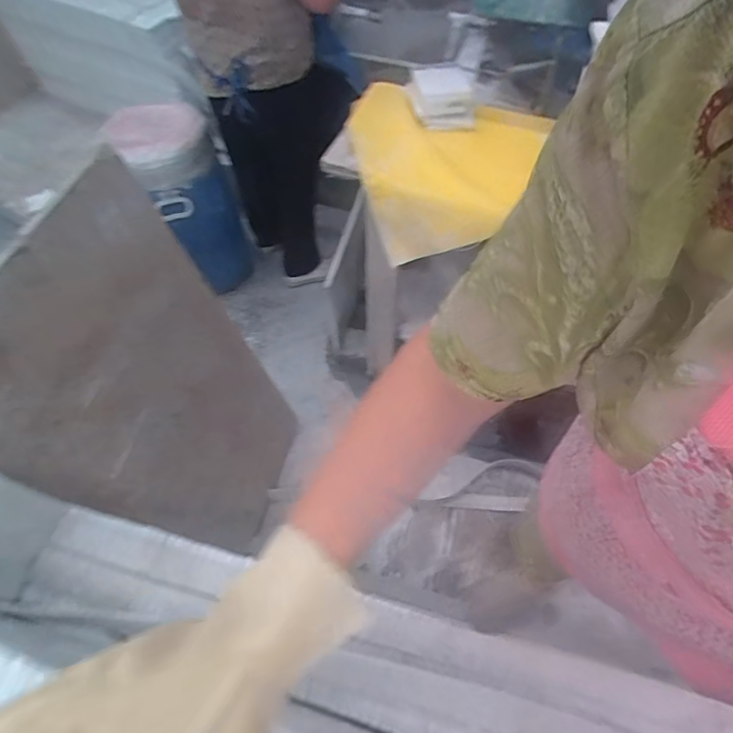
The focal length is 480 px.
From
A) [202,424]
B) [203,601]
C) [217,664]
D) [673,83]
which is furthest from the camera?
[202,424]

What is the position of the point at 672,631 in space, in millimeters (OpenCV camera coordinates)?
(332, 287, 521)

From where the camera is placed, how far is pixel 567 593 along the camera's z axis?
40.87 inches

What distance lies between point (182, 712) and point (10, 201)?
195.3cm

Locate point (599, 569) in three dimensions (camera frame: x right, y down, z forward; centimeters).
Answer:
(26.5, 23.1, 54.9)

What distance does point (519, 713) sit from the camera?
1.358ft

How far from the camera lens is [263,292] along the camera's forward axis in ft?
5.670

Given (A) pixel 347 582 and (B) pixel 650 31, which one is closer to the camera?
(B) pixel 650 31

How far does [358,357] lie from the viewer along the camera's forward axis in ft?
5.100

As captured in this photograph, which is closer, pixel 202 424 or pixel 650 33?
pixel 650 33

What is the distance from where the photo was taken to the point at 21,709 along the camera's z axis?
0.753ft

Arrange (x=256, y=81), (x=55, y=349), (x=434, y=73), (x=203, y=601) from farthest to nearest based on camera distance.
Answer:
(x=256, y=81), (x=434, y=73), (x=55, y=349), (x=203, y=601)

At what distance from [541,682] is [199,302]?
70.8cm

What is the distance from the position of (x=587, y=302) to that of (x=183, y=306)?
0.700 metres

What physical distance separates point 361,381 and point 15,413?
3.621 ft

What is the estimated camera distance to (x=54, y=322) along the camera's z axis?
1.858 feet

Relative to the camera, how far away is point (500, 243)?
0.771 feet

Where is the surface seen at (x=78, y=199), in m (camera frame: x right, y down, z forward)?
(-0.345, -0.201, 0.577)

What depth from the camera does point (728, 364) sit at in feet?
0.548

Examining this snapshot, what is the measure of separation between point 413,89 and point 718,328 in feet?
3.244

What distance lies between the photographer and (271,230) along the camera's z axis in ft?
6.329

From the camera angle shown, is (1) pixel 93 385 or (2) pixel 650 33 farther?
(1) pixel 93 385

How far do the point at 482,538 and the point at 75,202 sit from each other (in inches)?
39.90
